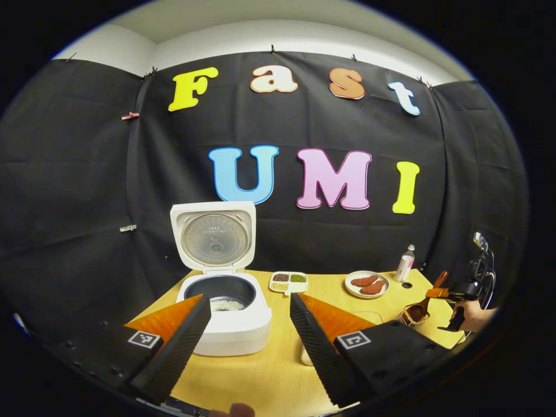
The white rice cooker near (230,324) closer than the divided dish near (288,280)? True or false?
true
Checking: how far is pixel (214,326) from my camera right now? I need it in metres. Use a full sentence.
Pixel (214,326) appears at a camera distance of 0.285 metres.
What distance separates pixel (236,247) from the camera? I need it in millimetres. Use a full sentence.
From the lens, pixel (236,247) is about 550 millimetres away.
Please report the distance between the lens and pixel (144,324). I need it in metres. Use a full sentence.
In camera coordinates, pixel (144,324) has a depth of 0.068 metres.
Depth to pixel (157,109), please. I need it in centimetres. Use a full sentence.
From the lens, pixel (157,109) is about 76.0 centimetres away.
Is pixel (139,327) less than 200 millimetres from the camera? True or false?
true
